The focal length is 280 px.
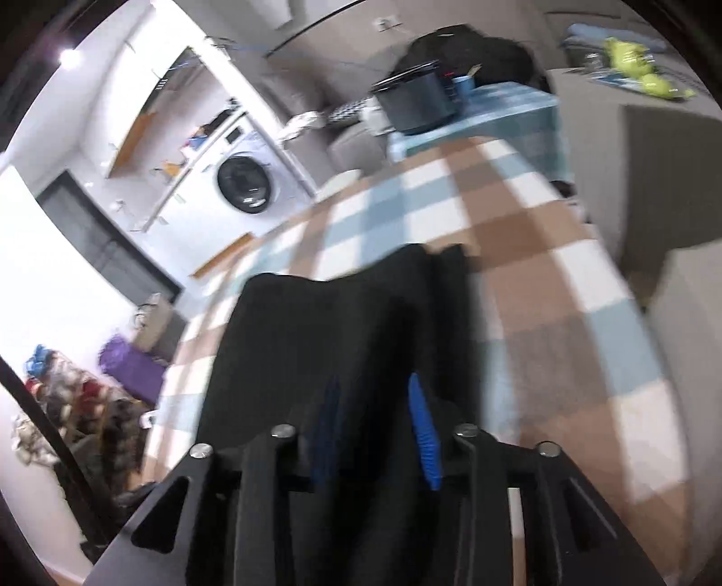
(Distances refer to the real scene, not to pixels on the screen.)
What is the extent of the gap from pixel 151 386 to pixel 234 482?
1925mm

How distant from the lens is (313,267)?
1.240 ft

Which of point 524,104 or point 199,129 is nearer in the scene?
point 524,104

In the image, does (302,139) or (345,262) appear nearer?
(345,262)

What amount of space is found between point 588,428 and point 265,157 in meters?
2.172

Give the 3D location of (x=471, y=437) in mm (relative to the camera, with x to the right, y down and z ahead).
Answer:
(29, 38, 70)

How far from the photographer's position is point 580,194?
57.6 centimetres

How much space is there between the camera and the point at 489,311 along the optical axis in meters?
0.203

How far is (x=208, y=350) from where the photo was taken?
39.6 cm

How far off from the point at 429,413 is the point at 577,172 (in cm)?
84.2

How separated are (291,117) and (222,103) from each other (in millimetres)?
913

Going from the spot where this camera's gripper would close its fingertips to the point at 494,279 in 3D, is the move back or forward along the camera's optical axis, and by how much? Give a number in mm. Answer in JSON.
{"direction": "forward", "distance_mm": 89}

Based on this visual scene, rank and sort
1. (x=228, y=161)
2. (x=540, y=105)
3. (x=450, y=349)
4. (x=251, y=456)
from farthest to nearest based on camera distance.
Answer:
1. (x=228, y=161)
2. (x=540, y=105)
3. (x=450, y=349)
4. (x=251, y=456)

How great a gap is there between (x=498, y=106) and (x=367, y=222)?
78.6 cm

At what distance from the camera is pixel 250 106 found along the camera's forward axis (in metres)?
1.415

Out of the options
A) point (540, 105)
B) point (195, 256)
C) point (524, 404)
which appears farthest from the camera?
point (195, 256)

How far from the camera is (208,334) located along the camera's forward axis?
1.417ft

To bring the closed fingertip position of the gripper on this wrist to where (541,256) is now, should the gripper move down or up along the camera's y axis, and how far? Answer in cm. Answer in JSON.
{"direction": "up", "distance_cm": 8.1}

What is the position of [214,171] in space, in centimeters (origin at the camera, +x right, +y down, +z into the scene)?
(-130.9, -113.0, 181.0)

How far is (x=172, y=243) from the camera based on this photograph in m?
2.418

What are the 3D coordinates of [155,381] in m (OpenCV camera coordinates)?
(-1.414, 0.486, 1.338)

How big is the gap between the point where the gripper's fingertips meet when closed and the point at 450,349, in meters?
0.080

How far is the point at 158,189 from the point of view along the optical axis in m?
2.307

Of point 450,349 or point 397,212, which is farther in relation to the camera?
point 397,212

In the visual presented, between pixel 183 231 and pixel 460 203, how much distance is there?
2.975 m

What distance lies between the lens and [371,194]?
1.424 feet

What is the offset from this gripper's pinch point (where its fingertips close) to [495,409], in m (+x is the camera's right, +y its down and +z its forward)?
(0.080, 0.030, 0.028)
